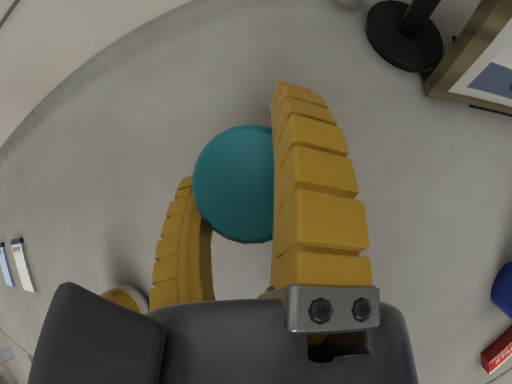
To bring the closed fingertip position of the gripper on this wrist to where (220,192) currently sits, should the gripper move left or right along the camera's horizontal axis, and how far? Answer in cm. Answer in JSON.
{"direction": "left", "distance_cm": 2.3}

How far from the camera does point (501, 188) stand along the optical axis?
178 mm

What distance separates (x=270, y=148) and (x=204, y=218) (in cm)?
4.6

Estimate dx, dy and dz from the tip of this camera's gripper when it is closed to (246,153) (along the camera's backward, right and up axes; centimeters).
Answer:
(3.5, -1.0, 0.4)

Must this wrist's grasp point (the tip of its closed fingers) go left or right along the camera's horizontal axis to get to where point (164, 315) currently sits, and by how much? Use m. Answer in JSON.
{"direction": "left", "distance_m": 0.025}

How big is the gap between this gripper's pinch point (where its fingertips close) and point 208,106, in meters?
0.146

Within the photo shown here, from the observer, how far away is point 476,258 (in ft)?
0.621

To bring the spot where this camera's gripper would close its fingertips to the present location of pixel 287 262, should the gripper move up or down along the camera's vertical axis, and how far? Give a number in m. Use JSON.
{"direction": "down", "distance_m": 0.028}

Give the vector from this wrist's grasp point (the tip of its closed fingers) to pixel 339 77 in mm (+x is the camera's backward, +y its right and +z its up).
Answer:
(-77, 82, 107)

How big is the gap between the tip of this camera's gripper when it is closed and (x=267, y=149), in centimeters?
3.7

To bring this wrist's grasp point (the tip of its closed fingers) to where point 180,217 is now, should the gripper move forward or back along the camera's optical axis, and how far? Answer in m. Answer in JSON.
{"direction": "back", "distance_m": 0.023}

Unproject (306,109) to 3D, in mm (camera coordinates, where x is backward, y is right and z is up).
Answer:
(-72, 16, 27)

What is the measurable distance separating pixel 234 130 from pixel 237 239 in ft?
0.168

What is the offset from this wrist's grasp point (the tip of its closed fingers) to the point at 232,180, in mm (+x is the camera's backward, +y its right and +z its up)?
(33, -17, -8)

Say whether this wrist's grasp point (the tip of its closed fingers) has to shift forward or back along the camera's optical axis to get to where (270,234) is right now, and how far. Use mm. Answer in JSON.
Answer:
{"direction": "back", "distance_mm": 35}

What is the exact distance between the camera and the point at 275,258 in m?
0.057

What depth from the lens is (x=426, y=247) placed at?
205 millimetres

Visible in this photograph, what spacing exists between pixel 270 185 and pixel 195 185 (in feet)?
0.118

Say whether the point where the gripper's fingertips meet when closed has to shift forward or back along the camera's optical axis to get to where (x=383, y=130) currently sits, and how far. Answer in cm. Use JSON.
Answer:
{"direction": "forward", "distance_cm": 7.1}

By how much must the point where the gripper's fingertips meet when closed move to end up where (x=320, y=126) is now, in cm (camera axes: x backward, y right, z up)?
(7.6, 1.3, 0.5)
